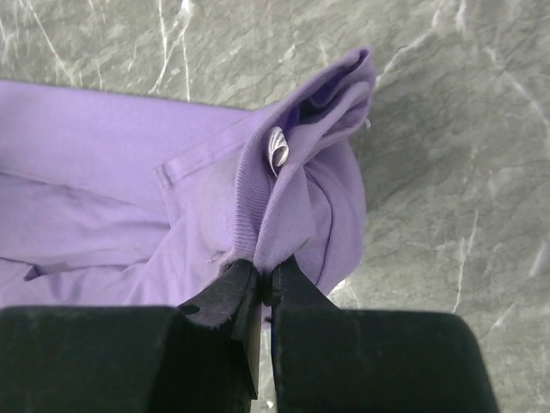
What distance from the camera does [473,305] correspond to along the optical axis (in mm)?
247

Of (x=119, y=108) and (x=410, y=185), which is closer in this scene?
(x=410, y=185)

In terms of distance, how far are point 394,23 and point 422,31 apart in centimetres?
2.0

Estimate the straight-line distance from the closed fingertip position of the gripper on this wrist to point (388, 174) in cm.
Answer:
14.2

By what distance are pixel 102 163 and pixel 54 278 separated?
13.6 cm

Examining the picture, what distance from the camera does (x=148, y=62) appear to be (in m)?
0.307

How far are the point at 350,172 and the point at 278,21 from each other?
0.157 metres

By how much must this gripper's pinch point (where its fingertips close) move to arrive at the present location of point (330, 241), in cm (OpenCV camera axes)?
(2.8, -0.1, 1.2)

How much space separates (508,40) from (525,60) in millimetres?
17

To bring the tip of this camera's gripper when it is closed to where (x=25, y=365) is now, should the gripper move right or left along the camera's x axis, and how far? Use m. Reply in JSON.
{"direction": "left", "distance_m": 0.018}

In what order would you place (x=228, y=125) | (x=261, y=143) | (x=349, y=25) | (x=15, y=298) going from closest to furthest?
1. (x=261, y=143)
2. (x=349, y=25)
3. (x=228, y=125)
4. (x=15, y=298)

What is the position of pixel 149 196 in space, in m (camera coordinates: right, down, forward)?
(-0.121, -0.008, 0.308)

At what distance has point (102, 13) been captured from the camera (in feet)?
1.035

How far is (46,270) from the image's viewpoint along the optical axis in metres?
0.353

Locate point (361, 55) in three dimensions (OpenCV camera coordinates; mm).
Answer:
(42, -79, 177)

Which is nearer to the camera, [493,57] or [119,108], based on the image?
[493,57]

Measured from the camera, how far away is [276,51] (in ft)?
0.883

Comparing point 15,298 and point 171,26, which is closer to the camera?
point 171,26

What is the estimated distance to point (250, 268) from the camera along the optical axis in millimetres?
107

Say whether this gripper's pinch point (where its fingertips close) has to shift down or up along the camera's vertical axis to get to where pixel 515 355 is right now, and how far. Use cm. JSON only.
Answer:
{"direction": "down", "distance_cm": 9.1}

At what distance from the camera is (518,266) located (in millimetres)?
235

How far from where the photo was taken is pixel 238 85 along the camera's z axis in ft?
0.926

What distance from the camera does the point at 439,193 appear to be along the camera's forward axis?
0.245 metres

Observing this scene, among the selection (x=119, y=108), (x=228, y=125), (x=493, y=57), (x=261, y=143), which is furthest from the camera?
(x=119, y=108)

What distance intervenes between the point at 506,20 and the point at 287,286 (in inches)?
9.51

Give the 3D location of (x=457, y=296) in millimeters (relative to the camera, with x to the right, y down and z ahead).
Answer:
(131, 68, 249)

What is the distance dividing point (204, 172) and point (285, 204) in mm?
176
